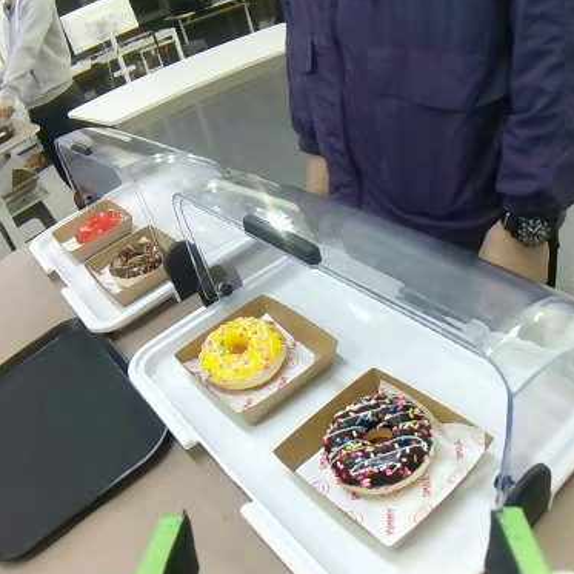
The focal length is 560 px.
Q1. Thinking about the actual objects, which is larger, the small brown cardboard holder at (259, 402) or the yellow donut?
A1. small brown cardboard holder

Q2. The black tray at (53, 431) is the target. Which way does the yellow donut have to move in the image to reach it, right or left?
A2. left

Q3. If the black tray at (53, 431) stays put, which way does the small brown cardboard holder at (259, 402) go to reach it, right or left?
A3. left

